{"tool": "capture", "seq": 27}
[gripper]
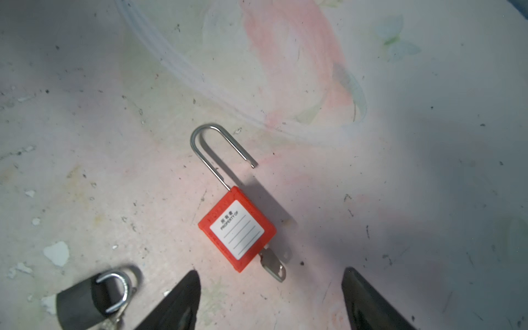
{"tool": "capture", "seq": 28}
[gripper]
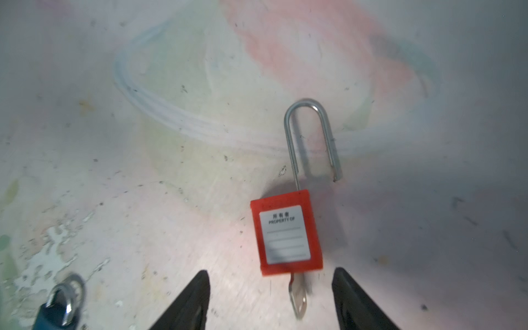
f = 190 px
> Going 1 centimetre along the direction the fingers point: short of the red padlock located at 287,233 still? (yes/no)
yes
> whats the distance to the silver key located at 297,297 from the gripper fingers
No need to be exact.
4 centimetres
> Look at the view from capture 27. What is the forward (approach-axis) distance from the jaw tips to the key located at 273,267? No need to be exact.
4 centimetres
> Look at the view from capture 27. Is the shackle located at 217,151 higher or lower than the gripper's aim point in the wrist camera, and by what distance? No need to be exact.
3 centimetres up
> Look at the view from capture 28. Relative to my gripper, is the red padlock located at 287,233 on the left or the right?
right
